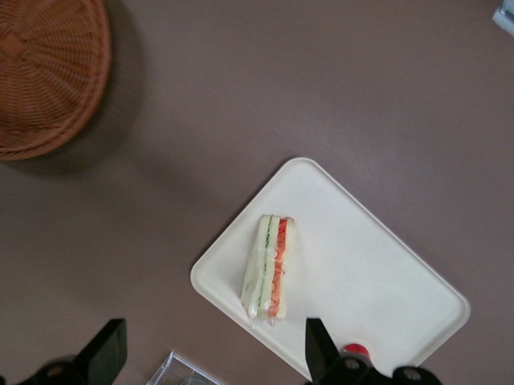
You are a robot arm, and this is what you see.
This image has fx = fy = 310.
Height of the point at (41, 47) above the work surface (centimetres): 2
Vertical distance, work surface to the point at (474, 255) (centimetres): 0
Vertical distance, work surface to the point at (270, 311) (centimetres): 10
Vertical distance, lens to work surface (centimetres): 45
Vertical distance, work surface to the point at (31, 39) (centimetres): 2
